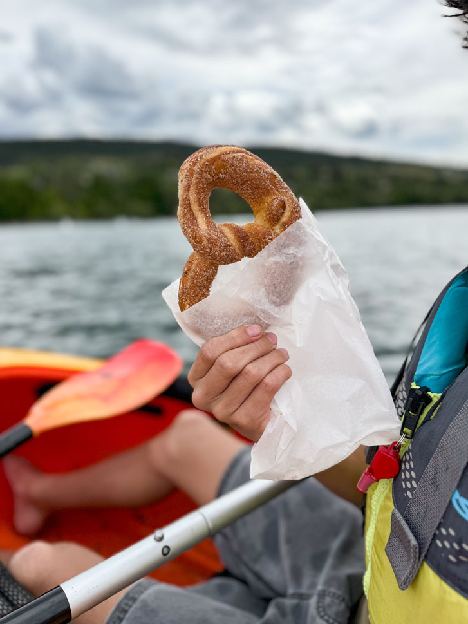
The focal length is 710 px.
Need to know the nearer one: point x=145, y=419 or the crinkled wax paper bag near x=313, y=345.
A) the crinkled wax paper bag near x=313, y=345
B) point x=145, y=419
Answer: A
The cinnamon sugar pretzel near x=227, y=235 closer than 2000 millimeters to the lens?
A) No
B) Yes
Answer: B
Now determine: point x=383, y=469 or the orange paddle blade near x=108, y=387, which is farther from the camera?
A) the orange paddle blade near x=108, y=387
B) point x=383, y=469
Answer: A
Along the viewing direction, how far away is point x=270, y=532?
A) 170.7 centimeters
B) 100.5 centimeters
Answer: B
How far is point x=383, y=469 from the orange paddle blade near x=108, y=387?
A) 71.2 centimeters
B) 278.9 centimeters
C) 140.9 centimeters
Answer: A
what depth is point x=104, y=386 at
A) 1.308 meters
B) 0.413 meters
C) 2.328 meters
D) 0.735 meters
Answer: A
